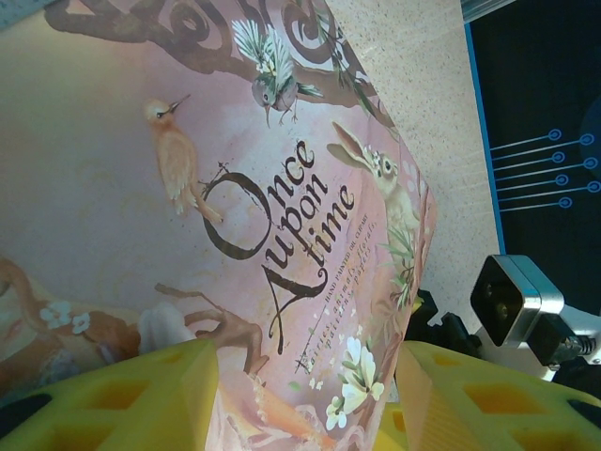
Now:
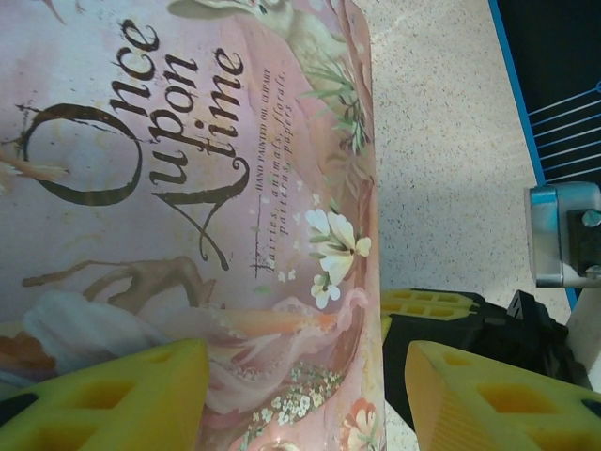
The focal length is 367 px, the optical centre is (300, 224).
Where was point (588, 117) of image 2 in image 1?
[539, 160]
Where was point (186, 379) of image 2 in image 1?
on the gripper
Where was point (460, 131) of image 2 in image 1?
[440, 170]
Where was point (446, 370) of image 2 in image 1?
on the gripper
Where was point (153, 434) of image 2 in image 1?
on the gripper
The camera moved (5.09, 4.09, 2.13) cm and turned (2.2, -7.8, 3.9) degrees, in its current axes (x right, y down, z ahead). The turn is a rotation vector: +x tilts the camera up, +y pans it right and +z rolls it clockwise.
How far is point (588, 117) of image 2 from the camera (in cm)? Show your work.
Same point in image 1: (539, 160)
Lens distortion: small
Corrected for the turn = (539, 160) rotated by (-2.2, 7.8, -3.9) degrees = (610, 149)
Parallax in y = 149 − 117 = 32 px
Pixels from centre = 149 − 224 = -75 px
Depth = (focal length × move down − pixels from centre × move ahead) ÷ parallax = (367 × 4.09 − (-75) × 2.13) ÷ 32 = (1501.03 − (-159.75)) ÷ 32 = 1660.78 ÷ 32 = 51.9 cm
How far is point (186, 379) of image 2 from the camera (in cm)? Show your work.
Same point in image 1: it moves with the camera, so can't triangulate
Depth ≈ 7.9 cm
